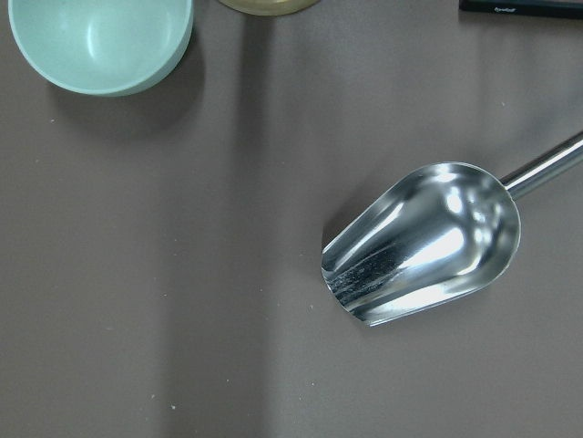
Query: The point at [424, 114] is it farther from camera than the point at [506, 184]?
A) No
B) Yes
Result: B) Yes
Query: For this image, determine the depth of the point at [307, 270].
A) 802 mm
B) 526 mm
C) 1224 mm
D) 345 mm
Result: D) 345 mm
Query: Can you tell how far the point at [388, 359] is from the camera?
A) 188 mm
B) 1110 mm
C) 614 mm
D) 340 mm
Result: D) 340 mm
